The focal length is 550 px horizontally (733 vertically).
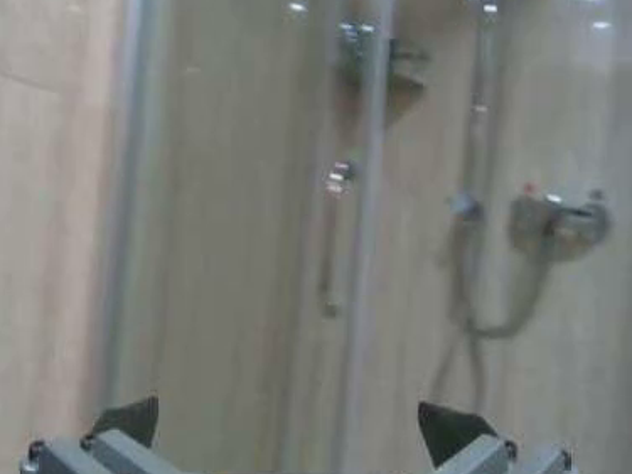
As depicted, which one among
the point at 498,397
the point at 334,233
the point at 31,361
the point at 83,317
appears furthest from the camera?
the point at 498,397

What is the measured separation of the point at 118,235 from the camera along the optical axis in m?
0.90

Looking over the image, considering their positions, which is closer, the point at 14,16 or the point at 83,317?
the point at 14,16

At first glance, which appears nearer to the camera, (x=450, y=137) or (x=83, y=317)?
(x=83, y=317)

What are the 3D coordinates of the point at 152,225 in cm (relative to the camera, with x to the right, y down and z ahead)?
(-27.0, -1.6, 88.2)

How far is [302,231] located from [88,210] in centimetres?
39.1

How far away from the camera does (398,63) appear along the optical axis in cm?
136.1

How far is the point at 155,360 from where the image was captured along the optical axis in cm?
85.6

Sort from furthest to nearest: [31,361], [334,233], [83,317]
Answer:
[83,317] > [31,361] > [334,233]

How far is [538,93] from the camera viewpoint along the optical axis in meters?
1.35

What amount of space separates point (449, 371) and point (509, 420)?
15.7cm

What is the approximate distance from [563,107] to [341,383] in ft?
2.88

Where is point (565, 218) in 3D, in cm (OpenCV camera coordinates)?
(54.7, -3.2, 127.1)

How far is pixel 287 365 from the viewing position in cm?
74.6

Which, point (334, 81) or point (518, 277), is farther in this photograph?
point (518, 277)

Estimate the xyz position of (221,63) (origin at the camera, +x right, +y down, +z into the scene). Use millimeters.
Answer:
(-147, -202, 836)

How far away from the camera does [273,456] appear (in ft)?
2.44

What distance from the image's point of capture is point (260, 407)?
759 mm

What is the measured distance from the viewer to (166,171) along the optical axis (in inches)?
34.29

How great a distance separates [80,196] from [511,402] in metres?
1.01

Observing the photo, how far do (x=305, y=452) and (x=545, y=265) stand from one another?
0.80 m

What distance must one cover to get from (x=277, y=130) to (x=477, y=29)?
84.0 centimetres

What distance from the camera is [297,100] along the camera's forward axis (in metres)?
0.77
